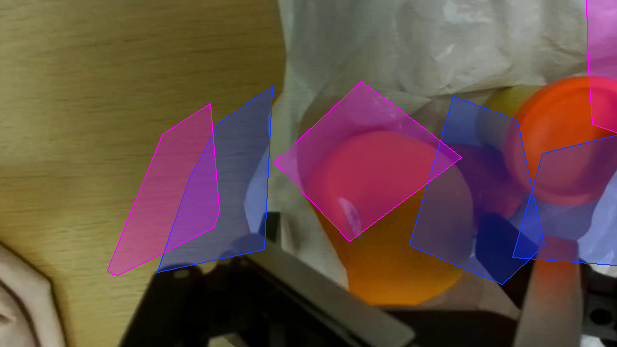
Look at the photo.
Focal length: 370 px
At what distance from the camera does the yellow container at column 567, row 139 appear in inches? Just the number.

5.6

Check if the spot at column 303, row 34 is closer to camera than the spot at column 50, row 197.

yes

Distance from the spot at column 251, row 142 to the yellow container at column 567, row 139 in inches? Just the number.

5.8

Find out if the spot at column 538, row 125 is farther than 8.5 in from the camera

no

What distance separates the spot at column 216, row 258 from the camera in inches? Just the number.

9.1

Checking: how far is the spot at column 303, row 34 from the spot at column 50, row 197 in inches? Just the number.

7.1

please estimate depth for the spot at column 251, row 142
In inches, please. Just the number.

8.1

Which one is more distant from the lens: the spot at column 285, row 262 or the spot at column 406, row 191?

spot at column 406, row 191

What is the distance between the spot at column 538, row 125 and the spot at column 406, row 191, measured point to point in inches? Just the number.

2.2

